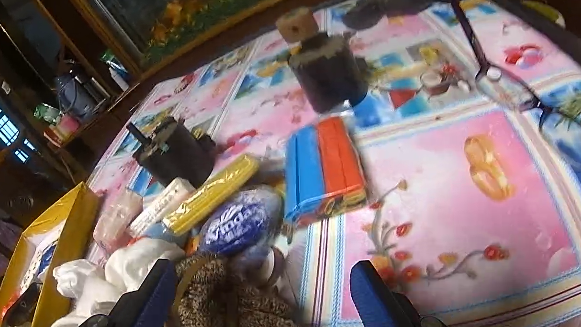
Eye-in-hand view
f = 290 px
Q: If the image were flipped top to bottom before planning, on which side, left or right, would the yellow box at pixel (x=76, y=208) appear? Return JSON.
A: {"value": "left"}
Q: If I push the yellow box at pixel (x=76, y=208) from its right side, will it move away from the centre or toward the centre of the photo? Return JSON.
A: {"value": "away from the centre"}
